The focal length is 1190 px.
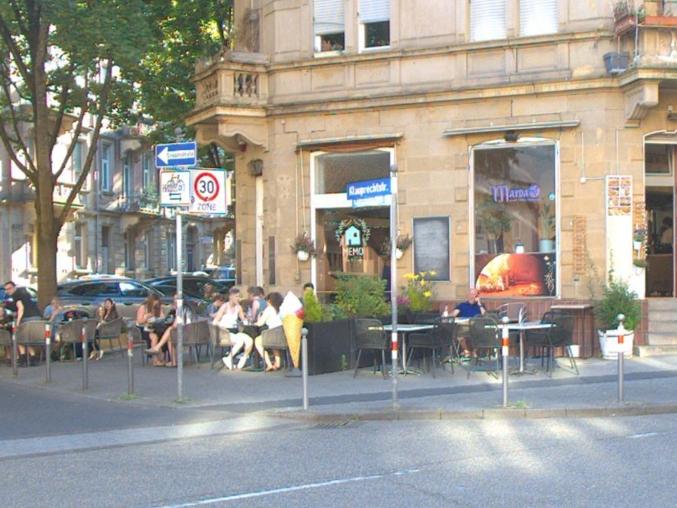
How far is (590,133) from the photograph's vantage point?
21.3 meters

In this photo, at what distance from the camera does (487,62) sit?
2238 cm

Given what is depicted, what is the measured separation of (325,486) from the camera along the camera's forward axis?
368 inches

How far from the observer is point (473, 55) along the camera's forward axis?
22.5 metres

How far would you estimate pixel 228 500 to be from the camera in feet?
28.9

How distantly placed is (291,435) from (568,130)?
34.0 feet

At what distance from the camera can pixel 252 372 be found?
782 inches

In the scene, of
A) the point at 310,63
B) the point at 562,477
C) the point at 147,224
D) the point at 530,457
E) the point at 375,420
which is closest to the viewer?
the point at 562,477

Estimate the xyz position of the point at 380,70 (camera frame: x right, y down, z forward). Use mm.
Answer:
(834, -3407, 23457)

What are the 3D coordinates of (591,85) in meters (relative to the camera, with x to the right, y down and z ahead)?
(4.52, -2.88, 21.22)

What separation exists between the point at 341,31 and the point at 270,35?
1.73 m

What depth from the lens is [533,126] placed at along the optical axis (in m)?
21.8

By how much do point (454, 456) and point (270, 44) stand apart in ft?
51.2

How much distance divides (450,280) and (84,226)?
3583 centimetres

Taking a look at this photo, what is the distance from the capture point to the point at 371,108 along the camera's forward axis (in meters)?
23.5

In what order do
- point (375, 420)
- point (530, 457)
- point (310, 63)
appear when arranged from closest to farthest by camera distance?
point (530, 457) < point (375, 420) < point (310, 63)

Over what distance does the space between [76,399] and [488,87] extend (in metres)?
9.60

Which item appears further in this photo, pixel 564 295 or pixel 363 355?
pixel 564 295

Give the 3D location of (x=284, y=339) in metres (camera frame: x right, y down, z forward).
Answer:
(-0.88, 1.34, 19.69)

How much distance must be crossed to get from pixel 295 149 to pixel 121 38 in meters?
4.30

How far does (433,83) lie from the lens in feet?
74.9

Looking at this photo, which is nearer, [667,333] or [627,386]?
[627,386]

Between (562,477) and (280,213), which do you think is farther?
(280,213)
